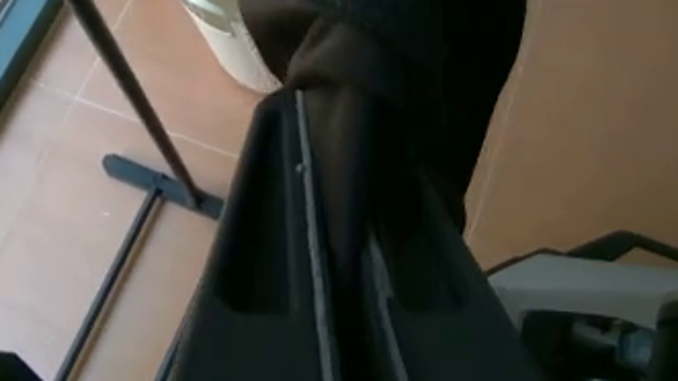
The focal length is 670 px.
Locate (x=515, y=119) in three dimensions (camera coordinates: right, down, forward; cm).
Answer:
(34.4, -14.4, 135.3)

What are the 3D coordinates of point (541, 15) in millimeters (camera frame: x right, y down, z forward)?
(423, -374, 1423)

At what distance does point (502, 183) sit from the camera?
51.71 inches

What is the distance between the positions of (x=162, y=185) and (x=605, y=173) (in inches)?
33.52

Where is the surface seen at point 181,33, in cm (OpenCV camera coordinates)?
(-34.7, -34.3, 139.6)

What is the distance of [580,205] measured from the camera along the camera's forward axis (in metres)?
1.30

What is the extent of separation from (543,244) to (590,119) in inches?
11.02

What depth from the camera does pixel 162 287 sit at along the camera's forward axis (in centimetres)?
122.2

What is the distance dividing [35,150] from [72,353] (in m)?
0.42

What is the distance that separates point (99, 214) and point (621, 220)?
99.0 cm

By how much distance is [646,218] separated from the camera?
1.30 m

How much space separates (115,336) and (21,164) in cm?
40.5

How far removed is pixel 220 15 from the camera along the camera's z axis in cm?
96.0

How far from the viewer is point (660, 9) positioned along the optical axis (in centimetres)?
143.5

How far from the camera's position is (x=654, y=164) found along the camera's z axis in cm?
133.2

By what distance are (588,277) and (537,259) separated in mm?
74

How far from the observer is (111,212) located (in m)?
1.26

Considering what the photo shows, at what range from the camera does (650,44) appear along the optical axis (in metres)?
1.41
